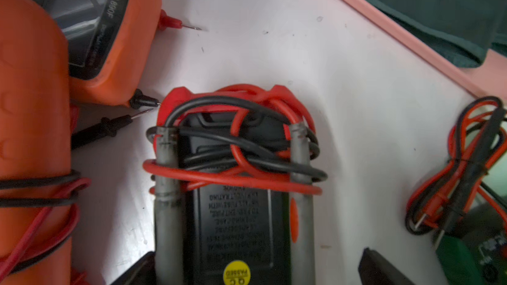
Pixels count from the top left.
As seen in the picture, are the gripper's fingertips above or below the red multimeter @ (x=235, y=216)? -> below
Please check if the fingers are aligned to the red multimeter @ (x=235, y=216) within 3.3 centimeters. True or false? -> true
